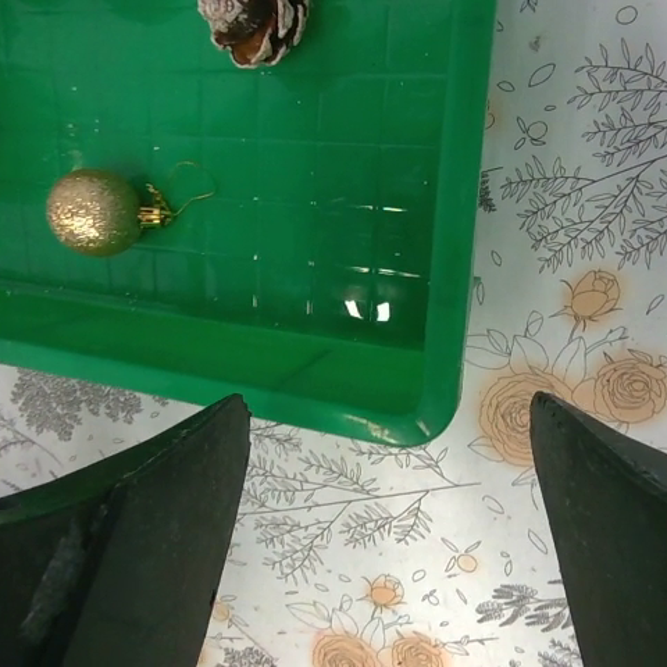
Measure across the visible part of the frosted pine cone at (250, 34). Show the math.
Physical size ≈ 3.2 cm
Edge pixels: (211, 34), (302, 34)
Apparent size = 302 - 211 = 91 px
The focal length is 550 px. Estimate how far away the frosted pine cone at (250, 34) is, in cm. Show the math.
Distance from the camera = focal length · physical size / apparent size = 550 · 3.2 / 91 = 19.3 cm
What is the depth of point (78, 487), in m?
0.084
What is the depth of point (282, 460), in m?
0.266
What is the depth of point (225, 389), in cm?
19.1
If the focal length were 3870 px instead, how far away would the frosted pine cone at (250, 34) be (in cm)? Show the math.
Distance from the camera = focal length · physical size / apparent size = 3870 · 3.2 / 91 = 136.1 cm
